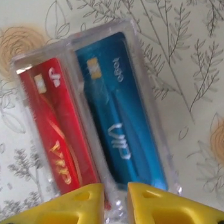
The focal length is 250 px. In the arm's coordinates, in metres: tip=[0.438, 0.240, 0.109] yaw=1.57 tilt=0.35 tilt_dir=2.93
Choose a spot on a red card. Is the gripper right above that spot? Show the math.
Red card: at (56, 138)
Spot straight below the gripper: (108, 154)
Error right in the picture: about -0.031 m
Error up in the picture: about 0.006 m
Picture right, in the arm's axes = (cos(yaw), sin(yaw)) = (cos(1.57), sin(1.57)) = (0.001, 1.000)
Picture up, in the arm's axes = (-sin(yaw), cos(yaw)) = (-1.000, 0.001)
Move = error right * picture right + error up * picture up = -0.031 * (0.001, 1.000) + 0.006 * (-1.000, 0.001) = (-0.006, -0.031) m
New position = tip + move = (0.438, 0.240) + (-0.006, -0.031) = (0.432, 0.209) m
Distance to move = sqrt((-0.006)^2 + (-0.031)^2) = 0.032 m
Lined up (within 0.02 m)? 0.032 >= 0.02, so no
